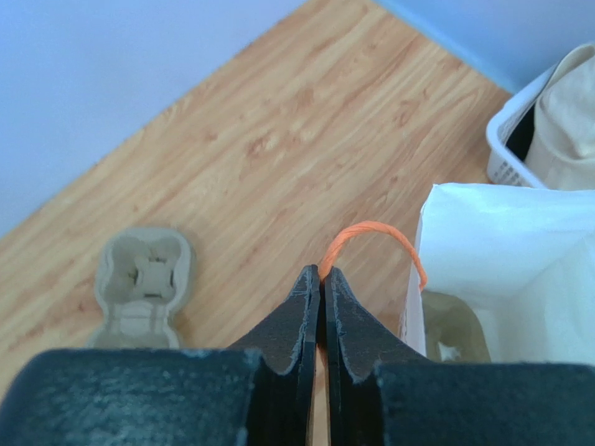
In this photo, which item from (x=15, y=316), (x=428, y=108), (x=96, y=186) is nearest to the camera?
(x=15, y=316)

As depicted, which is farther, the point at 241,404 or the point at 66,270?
the point at 66,270

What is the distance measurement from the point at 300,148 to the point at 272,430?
0.582 metres

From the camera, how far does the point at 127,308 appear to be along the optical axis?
45.9 cm

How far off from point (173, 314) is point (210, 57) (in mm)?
398

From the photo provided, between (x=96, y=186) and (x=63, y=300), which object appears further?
(x=96, y=186)

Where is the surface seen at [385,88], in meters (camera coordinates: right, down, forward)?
(0.145, -0.220, 0.652)

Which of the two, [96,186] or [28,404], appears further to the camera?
[96,186]

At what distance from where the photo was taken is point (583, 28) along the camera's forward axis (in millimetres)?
570

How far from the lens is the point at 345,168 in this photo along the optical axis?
59.7cm

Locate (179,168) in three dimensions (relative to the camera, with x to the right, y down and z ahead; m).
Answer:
(-0.169, -0.078, 0.596)

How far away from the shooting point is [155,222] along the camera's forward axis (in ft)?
1.856

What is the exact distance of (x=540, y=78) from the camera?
52.7 centimetres

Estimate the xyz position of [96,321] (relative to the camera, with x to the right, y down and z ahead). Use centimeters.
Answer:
(-25.0, 12.3, 51.8)

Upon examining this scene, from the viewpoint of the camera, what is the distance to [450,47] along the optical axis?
0.751m

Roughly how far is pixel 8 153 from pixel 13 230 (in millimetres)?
126

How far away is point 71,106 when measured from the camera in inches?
19.98

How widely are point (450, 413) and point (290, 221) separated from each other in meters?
0.539

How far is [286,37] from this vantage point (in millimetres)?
688

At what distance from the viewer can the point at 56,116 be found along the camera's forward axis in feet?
1.642

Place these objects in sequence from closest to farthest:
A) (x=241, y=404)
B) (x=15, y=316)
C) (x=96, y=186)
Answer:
1. (x=241, y=404)
2. (x=15, y=316)
3. (x=96, y=186)

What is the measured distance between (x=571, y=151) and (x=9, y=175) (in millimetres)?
674

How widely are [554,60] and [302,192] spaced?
1.556 feet
